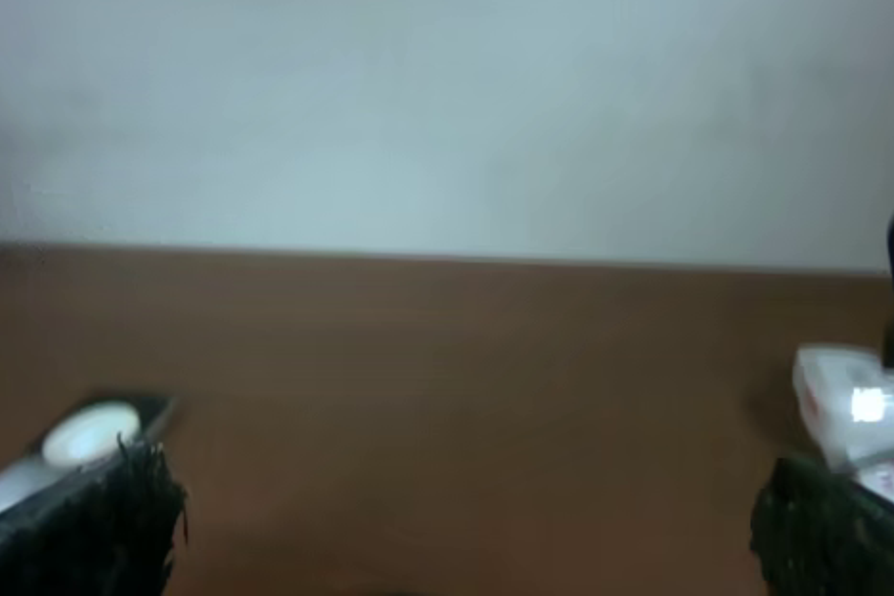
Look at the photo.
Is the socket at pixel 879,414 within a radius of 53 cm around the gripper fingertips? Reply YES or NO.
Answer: YES
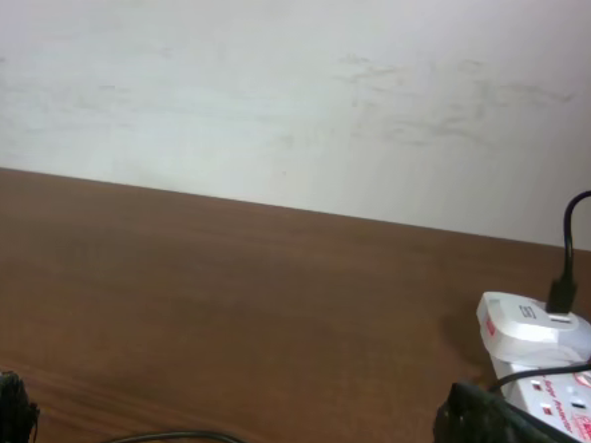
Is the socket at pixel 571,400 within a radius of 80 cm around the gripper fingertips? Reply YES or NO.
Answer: YES
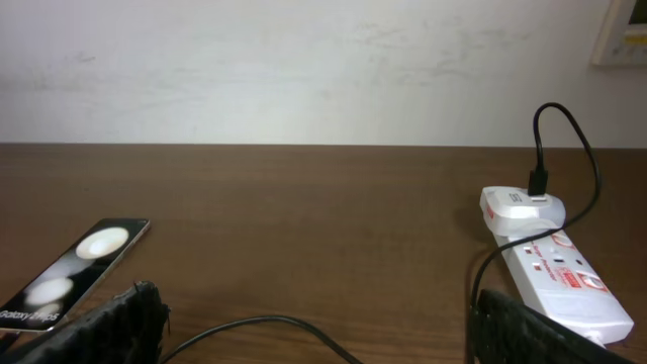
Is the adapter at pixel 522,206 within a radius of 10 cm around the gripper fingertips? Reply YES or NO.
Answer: NO
